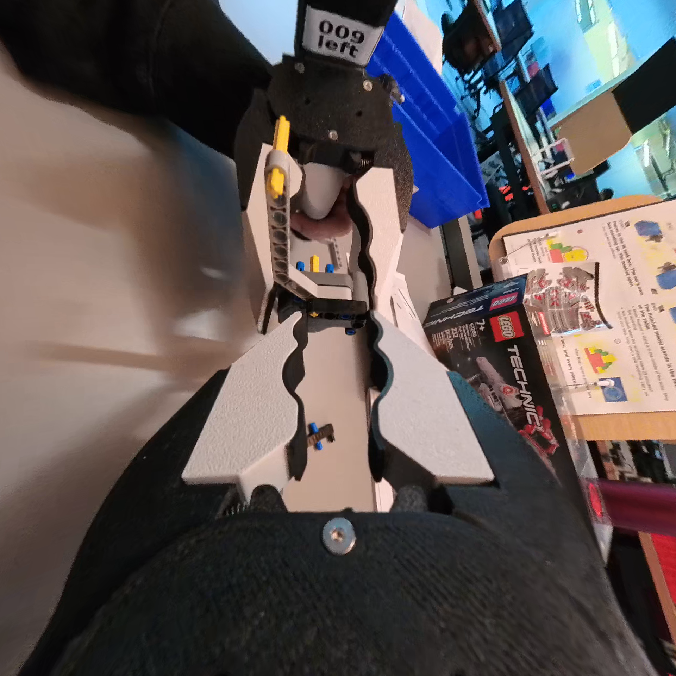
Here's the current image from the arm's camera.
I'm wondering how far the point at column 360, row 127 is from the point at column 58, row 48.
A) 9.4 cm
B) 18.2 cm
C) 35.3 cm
B
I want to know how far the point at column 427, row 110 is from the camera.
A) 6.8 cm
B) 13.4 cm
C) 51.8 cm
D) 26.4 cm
C
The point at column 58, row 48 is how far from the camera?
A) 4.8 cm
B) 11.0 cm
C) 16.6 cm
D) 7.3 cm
C
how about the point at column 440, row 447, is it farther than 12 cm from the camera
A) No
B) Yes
A
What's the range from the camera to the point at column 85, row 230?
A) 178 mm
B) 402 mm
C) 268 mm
A
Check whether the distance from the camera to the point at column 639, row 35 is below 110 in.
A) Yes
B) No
B
